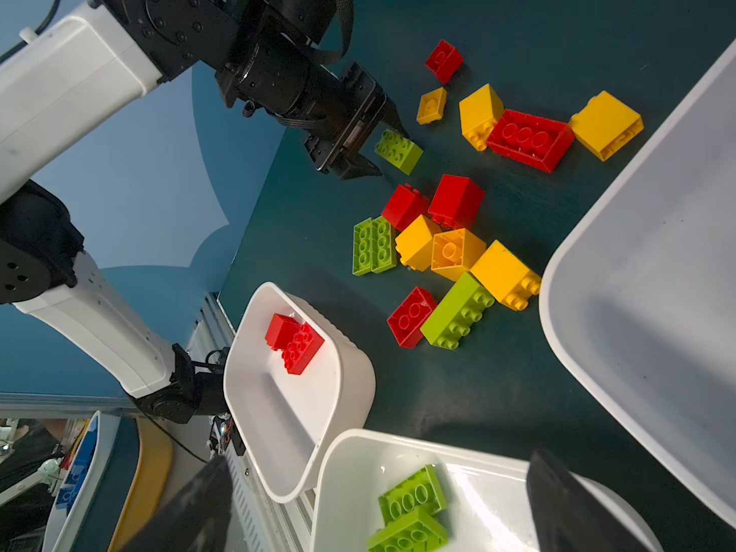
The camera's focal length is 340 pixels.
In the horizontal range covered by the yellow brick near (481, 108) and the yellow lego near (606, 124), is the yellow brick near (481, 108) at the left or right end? Left.
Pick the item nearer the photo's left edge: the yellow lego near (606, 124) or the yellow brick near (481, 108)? The yellow brick.
